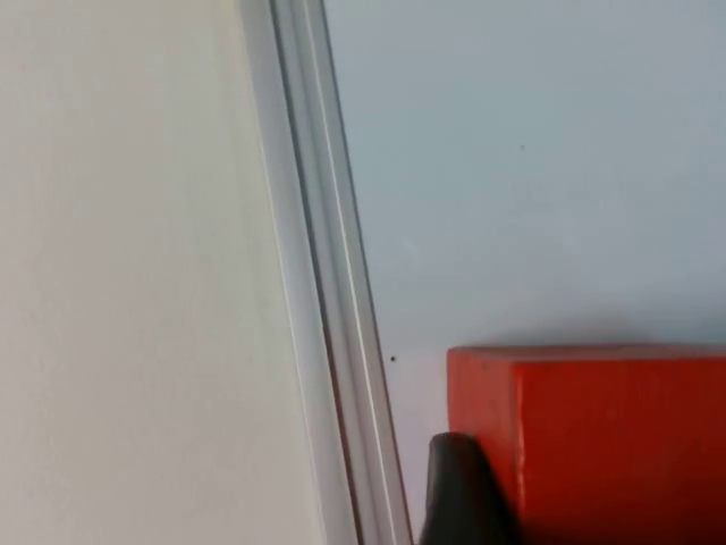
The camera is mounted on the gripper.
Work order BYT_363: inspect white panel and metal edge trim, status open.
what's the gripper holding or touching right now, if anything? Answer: It looks to be touching or right up against a red block-shaped object.
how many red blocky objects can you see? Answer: Just one
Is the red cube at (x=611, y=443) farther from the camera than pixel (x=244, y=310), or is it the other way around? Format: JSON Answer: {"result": "pixel (x=244, y=310)"}
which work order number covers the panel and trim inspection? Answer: The work order number is BYT_363.
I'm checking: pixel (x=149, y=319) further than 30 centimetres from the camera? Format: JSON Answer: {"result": false}
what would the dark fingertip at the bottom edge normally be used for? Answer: Gripping objects
